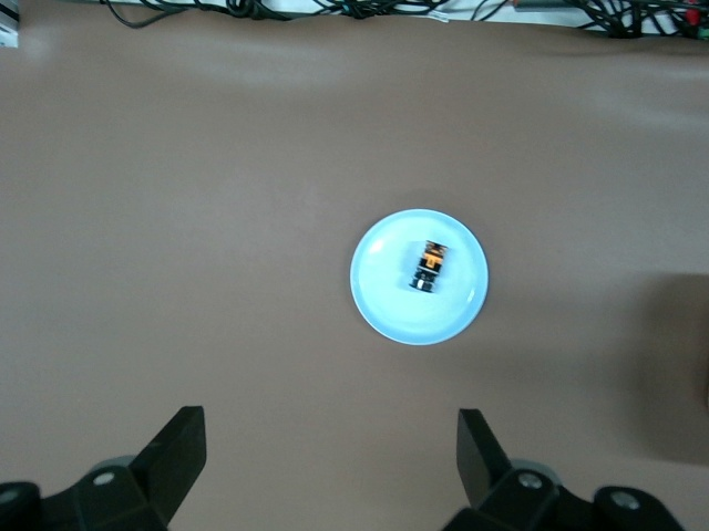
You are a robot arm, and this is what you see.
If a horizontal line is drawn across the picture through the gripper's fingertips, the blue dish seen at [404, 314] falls above it.
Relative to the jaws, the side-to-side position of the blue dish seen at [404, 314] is 7.5 cm right.
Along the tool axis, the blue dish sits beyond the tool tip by 43.3 cm.
